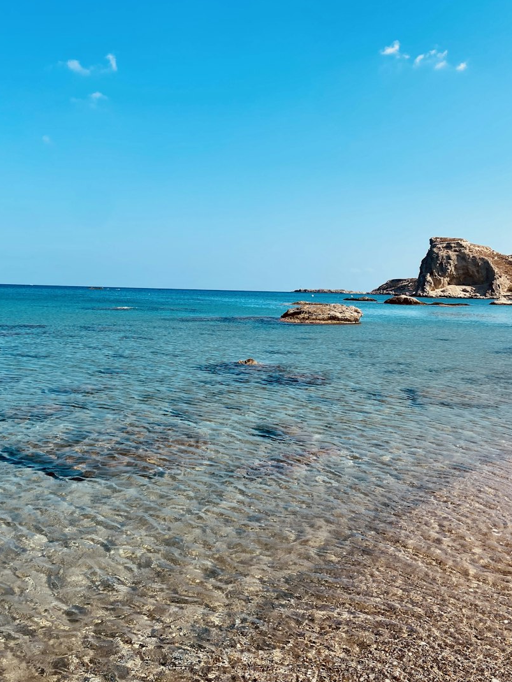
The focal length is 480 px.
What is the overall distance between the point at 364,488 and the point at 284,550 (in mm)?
2478

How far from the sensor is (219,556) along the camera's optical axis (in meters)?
5.68

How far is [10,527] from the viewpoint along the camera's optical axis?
6.19 metres

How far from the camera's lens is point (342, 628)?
14.6 ft

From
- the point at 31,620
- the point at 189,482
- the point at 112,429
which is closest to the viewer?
the point at 31,620

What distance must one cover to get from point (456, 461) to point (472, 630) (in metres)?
5.29

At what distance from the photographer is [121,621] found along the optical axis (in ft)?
14.5

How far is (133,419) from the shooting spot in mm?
11568

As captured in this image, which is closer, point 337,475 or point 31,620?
point 31,620

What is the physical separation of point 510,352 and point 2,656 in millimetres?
31320

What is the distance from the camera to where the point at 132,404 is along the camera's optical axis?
42.9 ft

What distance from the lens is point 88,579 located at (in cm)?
511

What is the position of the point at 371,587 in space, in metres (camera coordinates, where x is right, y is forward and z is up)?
(1.20, 5.14, -2.58)

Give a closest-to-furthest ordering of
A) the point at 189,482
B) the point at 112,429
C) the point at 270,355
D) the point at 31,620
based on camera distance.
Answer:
1. the point at 31,620
2. the point at 189,482
3. the point at 112,429
4. the point at 270,355

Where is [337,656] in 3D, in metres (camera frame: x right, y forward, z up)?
(0.67, 4.08, -2.61)

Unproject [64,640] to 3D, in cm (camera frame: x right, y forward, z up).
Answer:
(-165, 415, -257)

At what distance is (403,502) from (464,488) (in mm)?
1350

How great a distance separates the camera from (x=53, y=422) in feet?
36.7

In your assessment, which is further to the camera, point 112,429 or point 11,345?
point 11,345

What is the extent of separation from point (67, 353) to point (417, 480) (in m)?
19.2

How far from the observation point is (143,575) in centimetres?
521

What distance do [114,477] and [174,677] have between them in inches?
179

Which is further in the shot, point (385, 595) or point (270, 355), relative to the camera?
point (270, 355)
